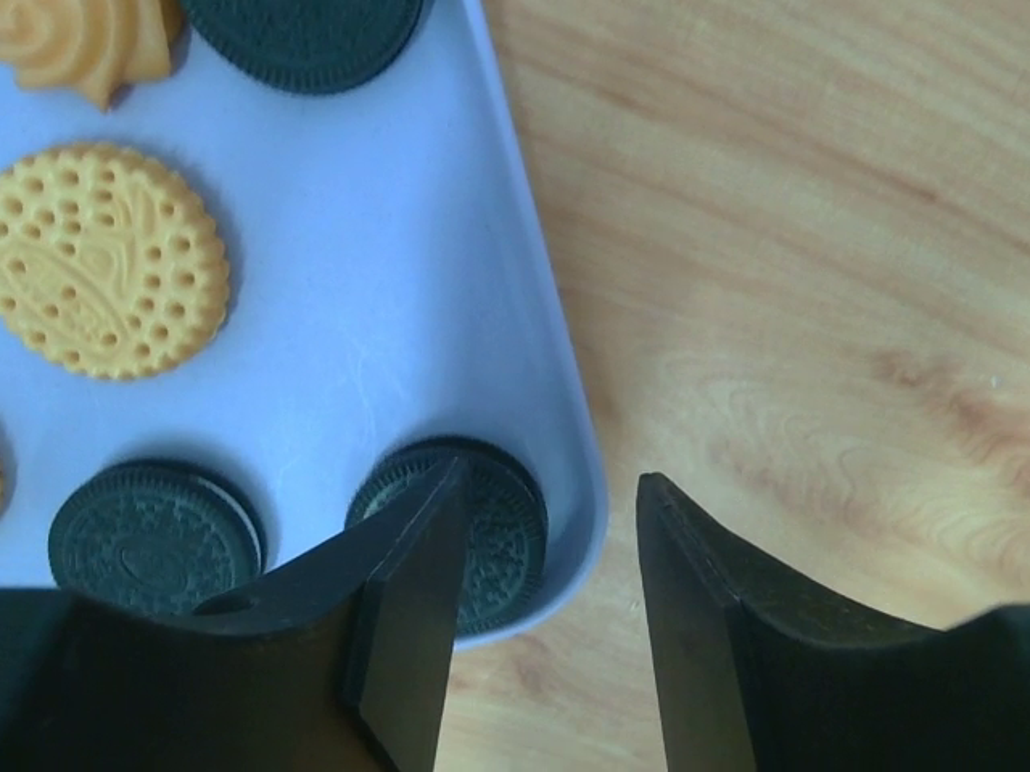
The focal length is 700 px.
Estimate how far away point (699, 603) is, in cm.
8.6
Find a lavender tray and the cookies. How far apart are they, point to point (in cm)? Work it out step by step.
Lavender tray: at (387, 324), depth: about 15.4 cm
Cookies: at (103, 258), depth: about 13.8 cm
Offset across the image: about 5.5 cm
Depth offset = 15.4 - 13.8 = 1.6 cm
Distance = sqrt(offset across the image^2 + depth offset^2) = sqrt(5.5^2 + 1.6^2) = 5.7 cm
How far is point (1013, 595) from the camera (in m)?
0.18
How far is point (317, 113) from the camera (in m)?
0.14
